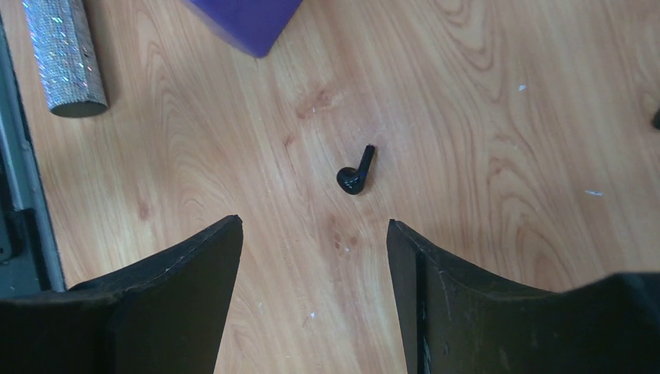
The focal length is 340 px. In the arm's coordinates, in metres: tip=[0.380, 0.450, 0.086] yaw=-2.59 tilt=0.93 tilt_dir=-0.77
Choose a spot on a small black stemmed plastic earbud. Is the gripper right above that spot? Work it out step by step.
Small black stemmed plastic earbud: at (351, 177)
Going straight down, the gripper lands at: (350, 214)
Error right in the image ≈ 0.003 m
Error up in the image ≈ 0.024 m
Image right, in the arm's axes = (cos(yaw), sin(yaw)) = (cos(-2.59), sin(-2.59)) = (-0.852, -0.524)
Image up, in the arm's axes = (-sin(yaw), cos(yaw)) = (0.524, -0.852)
Move = error right · image right + error up · image up = 0.003 · (-0.852, -0.524) + 0.024 · (0.524, -0.852) = (0.010, -0.022) m
Target = tip + move = (0.380, 0.450) + (0.010, -0.022) = (0.390, 0.428) m
Distance to move = √(0.010² + (-0.022)²) = 0.024 m
Lined up (within 0.02 m)? 0.024 ≥ 0.02, so no
